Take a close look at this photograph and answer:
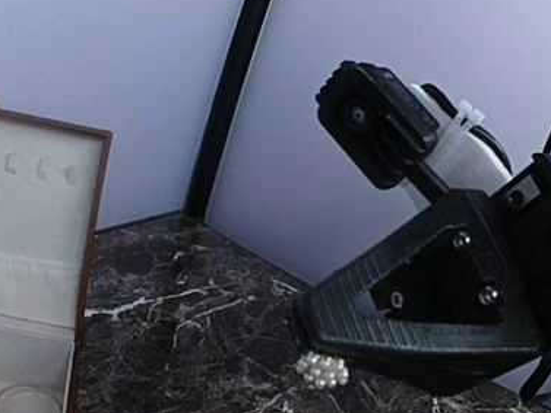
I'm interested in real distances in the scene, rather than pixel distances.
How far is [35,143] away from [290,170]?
489 millimetres

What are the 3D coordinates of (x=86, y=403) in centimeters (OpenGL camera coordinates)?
(-16.7, -17.0, -39.6)

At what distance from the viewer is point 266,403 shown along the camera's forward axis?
0.47 metres

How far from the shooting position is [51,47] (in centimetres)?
51.3

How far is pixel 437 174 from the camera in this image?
0.20m

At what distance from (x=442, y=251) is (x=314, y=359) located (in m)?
0.06

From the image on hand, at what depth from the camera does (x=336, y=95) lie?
8.44 inches

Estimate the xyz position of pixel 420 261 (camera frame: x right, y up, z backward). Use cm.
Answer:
(5.0, -1.9, -16.7)

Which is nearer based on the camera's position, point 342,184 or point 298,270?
point 342,184

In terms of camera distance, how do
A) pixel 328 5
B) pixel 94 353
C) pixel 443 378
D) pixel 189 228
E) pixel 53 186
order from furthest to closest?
pixel 189 228, pixel 328 5, pixel 94 353, pixel 53 186, pixel 443 378

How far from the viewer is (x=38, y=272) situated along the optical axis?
381 millimetres

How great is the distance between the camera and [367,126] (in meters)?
0.21

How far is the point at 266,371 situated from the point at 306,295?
0.40 m

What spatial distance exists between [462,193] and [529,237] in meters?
0.03

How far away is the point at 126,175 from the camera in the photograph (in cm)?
71.5

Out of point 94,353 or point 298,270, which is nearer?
point 94,353

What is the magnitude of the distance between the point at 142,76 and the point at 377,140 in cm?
52.5

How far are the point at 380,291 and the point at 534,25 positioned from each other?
573 mm

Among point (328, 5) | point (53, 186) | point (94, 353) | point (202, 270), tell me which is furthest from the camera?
point (328, 5)

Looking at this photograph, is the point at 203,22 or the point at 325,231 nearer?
the point at 203,22

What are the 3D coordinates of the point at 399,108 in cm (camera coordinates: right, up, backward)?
(5.0, 4.0, -19.7)

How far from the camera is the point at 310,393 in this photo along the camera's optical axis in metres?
0.50

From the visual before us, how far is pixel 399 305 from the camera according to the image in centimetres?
17.3
